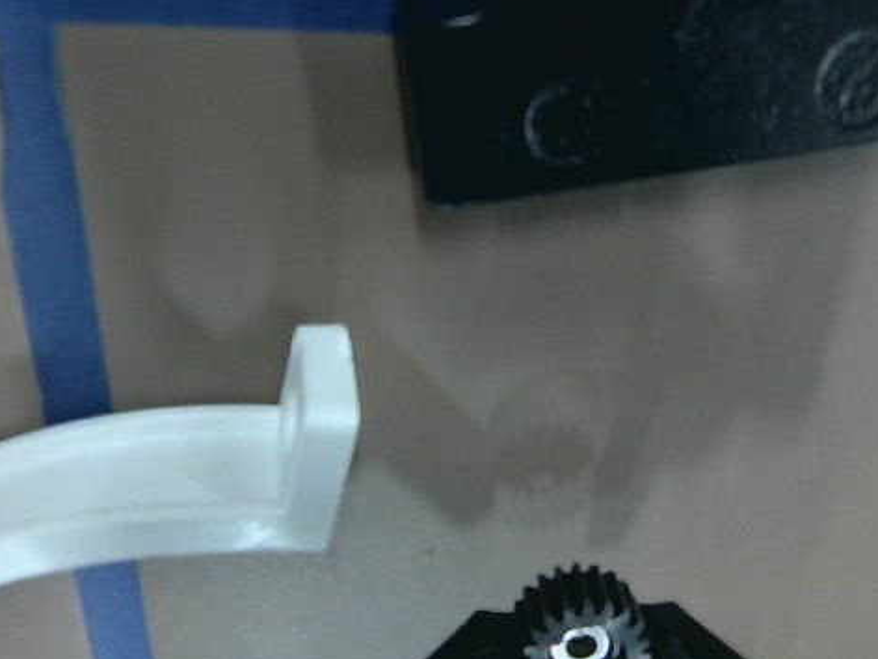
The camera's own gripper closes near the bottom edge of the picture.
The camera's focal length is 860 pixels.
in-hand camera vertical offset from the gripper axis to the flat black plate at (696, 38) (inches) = up: 4
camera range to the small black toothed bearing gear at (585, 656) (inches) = 6
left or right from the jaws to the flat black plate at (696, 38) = right
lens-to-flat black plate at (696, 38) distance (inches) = 5
